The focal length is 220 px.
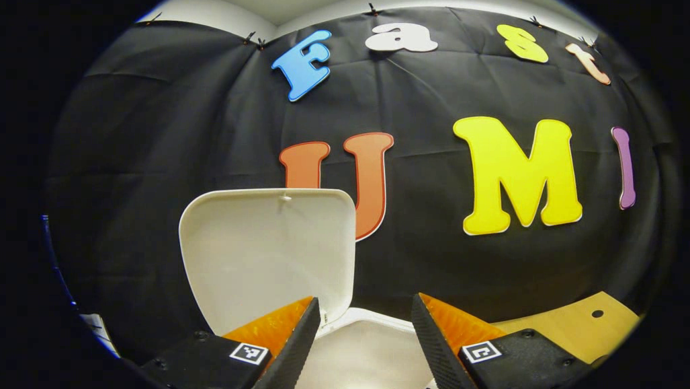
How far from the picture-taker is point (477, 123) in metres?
0.41

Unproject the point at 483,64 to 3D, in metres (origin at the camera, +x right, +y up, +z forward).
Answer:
(0.390, 0.456, 0.429)

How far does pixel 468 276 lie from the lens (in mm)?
396

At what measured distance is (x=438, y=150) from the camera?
17.42 inches

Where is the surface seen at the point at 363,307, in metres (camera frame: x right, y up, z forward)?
(0.040, -0.324, 0.475)

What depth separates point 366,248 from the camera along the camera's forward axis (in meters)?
0.48

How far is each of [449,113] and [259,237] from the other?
501 mm

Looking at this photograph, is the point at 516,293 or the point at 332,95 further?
the point at 332,95

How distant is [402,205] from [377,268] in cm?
17.8

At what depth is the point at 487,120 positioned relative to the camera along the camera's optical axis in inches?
15.91

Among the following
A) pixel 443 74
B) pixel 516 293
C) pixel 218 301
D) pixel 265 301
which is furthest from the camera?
pixel 443 74

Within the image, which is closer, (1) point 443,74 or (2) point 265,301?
(2) point 265,301

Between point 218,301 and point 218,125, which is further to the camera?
point 218,125

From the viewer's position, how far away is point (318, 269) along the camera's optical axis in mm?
227

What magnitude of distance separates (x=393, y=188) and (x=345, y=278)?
276mm

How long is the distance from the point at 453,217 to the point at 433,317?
37.5 cm

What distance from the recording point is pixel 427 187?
0.44 metres

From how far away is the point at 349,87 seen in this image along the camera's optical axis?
21.94 inches

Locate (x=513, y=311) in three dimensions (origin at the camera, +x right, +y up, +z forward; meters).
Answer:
(0.437, -0.351, 0.352)

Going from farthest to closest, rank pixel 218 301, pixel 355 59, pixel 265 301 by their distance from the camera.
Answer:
pixel 355 59
pixel 265 301
pixel 218 301

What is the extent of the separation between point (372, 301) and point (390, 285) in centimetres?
7.4

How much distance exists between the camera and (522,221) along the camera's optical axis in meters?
0.36

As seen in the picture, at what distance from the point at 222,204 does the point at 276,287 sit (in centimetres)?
10.8
